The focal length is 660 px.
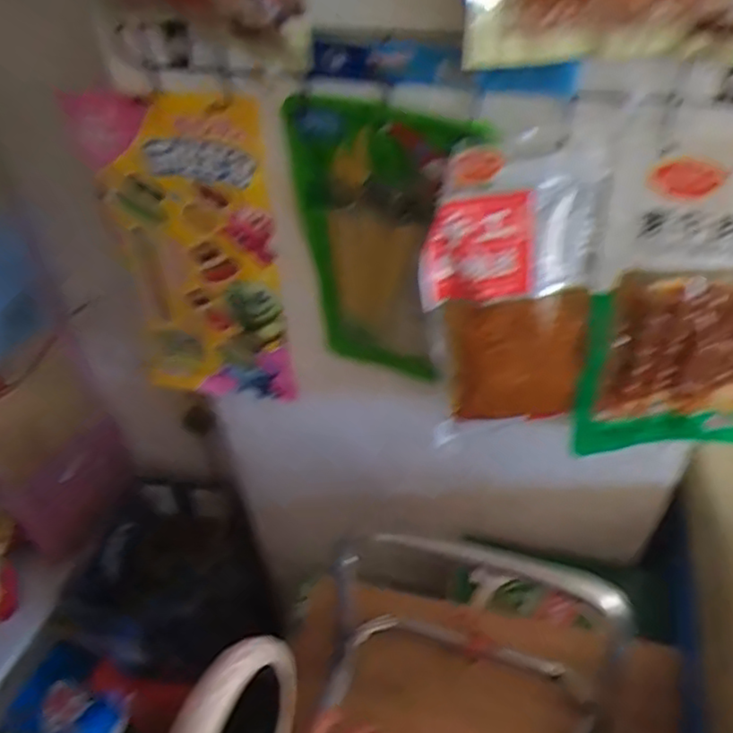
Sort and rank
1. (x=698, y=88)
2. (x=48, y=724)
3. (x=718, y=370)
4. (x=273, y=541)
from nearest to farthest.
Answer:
1. (x=698, y=88)
2. (x=718, y=370)
3. (x=273, y=541)
4. (x=48, y=724)

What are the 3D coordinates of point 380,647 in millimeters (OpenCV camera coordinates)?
(14, 274, 646)

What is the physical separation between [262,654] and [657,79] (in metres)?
0.46

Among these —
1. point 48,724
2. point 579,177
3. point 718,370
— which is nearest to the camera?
point 579,177

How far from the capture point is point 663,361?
0.47 meters

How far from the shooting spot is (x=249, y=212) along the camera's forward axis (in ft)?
1.66

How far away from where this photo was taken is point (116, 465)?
0.96 meters

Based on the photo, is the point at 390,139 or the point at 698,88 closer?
the point at 698,88

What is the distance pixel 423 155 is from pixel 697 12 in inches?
6.56

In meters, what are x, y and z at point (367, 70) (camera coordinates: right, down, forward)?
(0.001, -0.182, 0.407)

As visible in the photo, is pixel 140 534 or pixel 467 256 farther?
pixel 140 534

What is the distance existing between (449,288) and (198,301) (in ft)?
0.84

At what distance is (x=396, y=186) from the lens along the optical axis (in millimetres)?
450

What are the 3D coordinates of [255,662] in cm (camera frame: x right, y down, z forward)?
(-8.1, 21.7, 48.6)

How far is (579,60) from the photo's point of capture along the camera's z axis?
1.213 feet

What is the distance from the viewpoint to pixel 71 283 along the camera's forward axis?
0.97m

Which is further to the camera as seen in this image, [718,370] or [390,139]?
[718,370]

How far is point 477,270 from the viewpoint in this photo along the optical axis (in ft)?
1.41

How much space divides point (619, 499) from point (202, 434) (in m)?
0.51

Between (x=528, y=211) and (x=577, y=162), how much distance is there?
0.04 metres

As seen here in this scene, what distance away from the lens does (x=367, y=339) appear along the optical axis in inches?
22.64

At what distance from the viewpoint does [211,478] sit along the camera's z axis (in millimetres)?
973

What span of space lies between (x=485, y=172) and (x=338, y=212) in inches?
5.10
